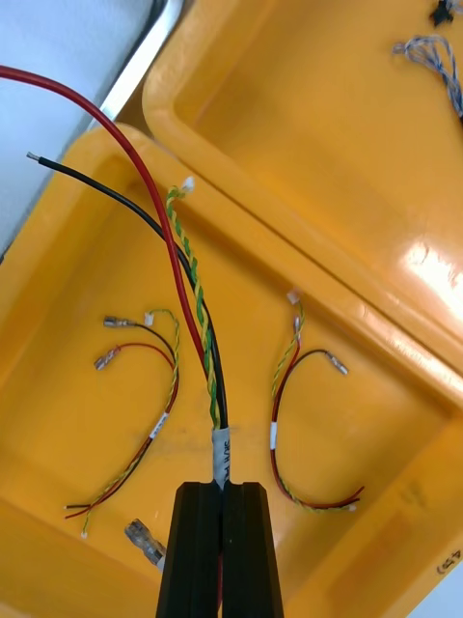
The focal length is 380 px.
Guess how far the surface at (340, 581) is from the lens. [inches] Approximately 12 in.
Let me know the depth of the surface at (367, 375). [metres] 0.29 m from the camera.
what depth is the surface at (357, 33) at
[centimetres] 24 cm.
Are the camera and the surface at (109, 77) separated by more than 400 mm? nope
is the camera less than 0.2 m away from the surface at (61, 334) nope
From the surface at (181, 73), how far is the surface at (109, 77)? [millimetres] It's about 80 mm.
